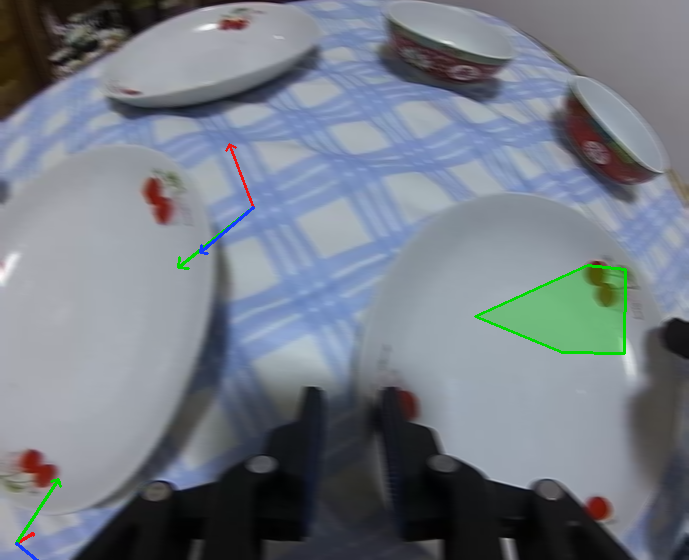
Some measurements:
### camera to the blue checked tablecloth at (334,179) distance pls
About 18.1 centimetres

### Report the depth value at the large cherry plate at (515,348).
About 15.4 centimetres

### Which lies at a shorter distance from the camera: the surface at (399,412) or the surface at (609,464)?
The surface at (399,412)

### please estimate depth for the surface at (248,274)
About 15.7 centimetres

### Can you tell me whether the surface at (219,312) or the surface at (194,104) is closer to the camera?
The surface at (219,312)

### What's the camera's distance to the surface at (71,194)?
About 16.0 centimetres

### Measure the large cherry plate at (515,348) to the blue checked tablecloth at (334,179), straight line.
About 12.7 centimetres

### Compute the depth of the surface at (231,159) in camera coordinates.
About 17.8 centimetres

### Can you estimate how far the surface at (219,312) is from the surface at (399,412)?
About 9.1 centimetres

